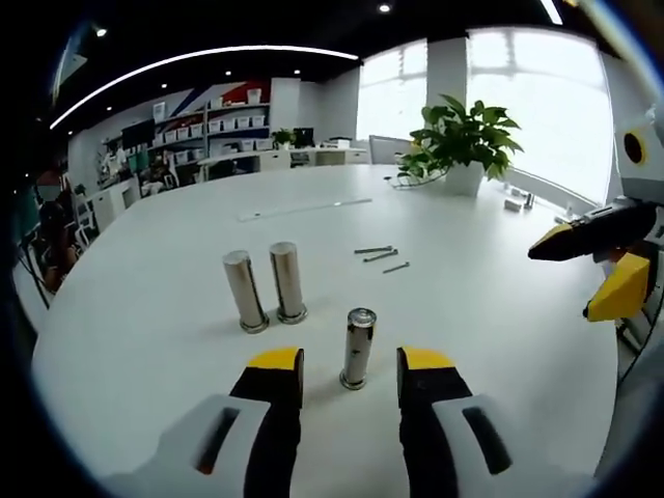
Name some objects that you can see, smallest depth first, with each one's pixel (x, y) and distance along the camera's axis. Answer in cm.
- silver metal cylinder: [361, 322]; 9.8 cm
- silver metal cylinder: [241, 279]; 13.8 cm
- silver metal cylinder: [292, 309]; 17.0 cm
- green potted plant: [455, 142]; 58.3 cm
- green potted plant: [282, 138]; 298.9 cm
- white storage bin: [183, 133]; 336.6 cm
- white storage bin: [195, 130]; 349.4 cm
- white storage bin: [214, 126]; 368.0 cm
- white storage bin: [253, 95]; 381.8 cm
- white storage bin: [229, 125]; 385.9 cm
- white storage bin: [257, 120]; 417.5 cm
- white storage bin: [246, 145]; 425.2 cm
- white storage bin: [261, 144]; 441.2 cm

